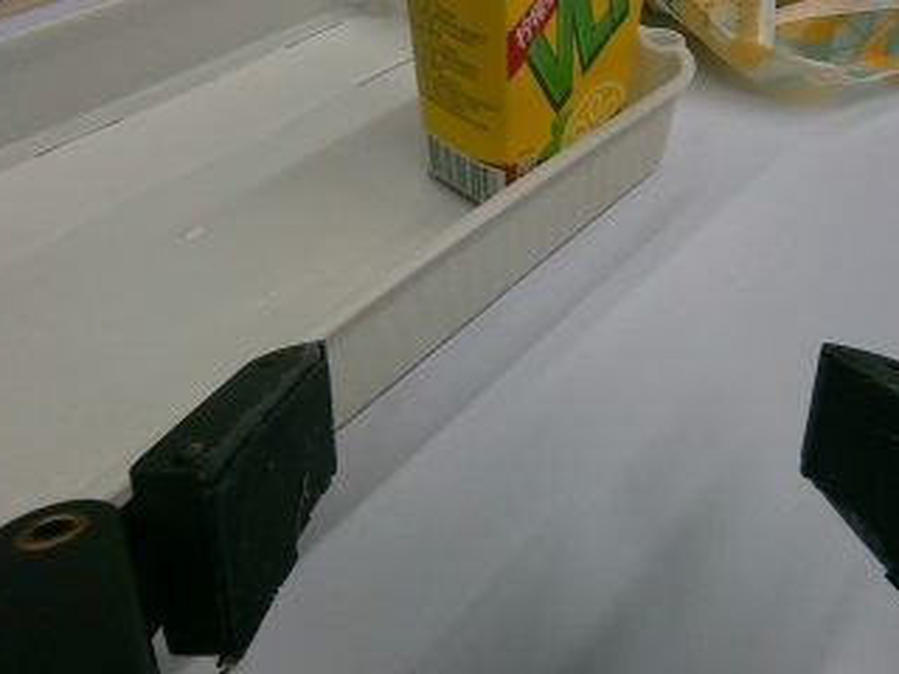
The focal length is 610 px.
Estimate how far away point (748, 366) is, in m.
0.181
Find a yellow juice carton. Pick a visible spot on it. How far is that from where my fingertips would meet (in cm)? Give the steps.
Where the fingertips would meet: at (569, 377), depth ≈ 11.4 cm
Yellow juice carton: at (523, 63), depth ≈ 17.8 cm
Forward = object depth − fingertip depth = 17.8 − 11.4 = 6.4 cm
Right of the fingertips ≈ -0.8 cm
Down from the fingertips ≈ -8.8 cm
Distance = √(forward² + right² + down²) = √(6.4² + (-0.8)² + (-8.8)²) = 10.9 cm
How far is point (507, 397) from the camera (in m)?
0.175
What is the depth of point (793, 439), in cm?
16.6
